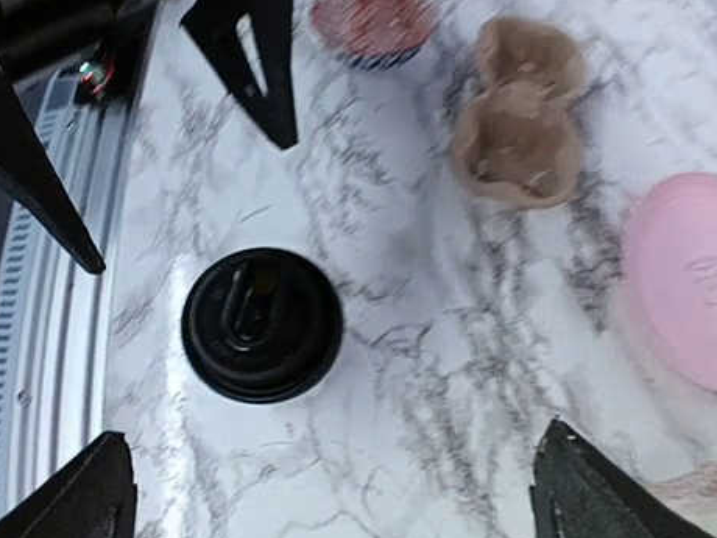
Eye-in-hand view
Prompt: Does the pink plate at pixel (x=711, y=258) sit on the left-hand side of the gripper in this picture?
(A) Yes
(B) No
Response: (B) No

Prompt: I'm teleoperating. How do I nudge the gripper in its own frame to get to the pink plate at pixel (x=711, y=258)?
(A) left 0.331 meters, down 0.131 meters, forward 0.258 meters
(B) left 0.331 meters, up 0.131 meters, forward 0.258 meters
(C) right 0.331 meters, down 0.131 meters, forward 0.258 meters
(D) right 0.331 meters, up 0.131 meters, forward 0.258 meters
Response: (C) right 0.331 meters, down 0.131 meters, forward 0.258 meters

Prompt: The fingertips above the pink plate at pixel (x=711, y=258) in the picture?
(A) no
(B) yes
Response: (A) no

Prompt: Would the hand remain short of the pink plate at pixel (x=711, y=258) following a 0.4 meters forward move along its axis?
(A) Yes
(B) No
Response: (B) No

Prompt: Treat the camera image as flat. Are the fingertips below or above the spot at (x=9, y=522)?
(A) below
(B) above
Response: (B) above

